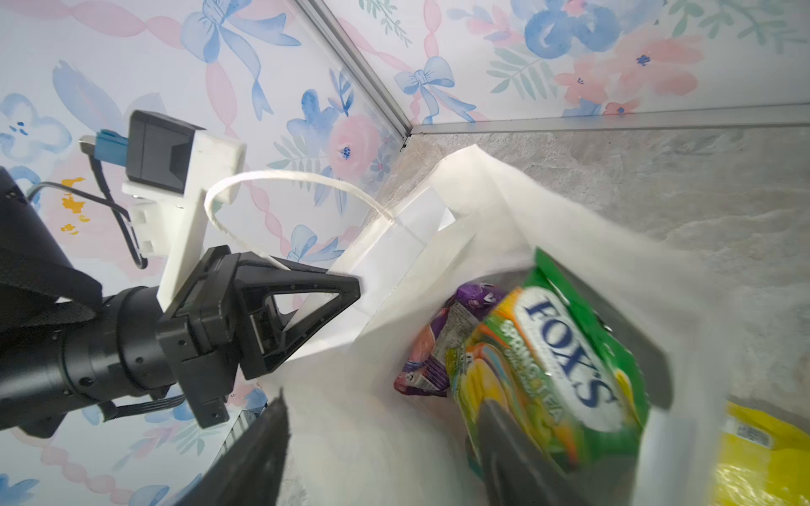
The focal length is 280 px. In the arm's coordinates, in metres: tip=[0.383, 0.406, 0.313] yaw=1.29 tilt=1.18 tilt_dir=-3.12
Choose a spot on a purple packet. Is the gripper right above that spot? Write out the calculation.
Purple packet: pixel (438, 346)
Spot straight below the gripper: (550, 447)
Gap right in the image ~ -0.063 m
Gap up in the image ~ 0.082 m
Image right, in the arm's axes = (cos(yaw), sin(yaw)) = (cos(1.29), sin(1.29)) = (0.277, 0.961)
Image up, in the arm's axes = (-sin(yaw), cos(yaw)) = (-0.961, 0.277)
Move = gap right * image right + gap up * image up = -0.063 * (0.277, 0.961) + 0.082 * (-0.961, 0.277) = (-0.096, -0.038) m
New position = tip + move = (0.383, 0.406) + (-0.096, -0.038) = (0.287, 0.368) m
Length of the move = sqrt((-0.096)**2 + (-0.038)**2) = 0.103 m
Lined up (within 0.02 m)? 0.103 >= 0.02, so no
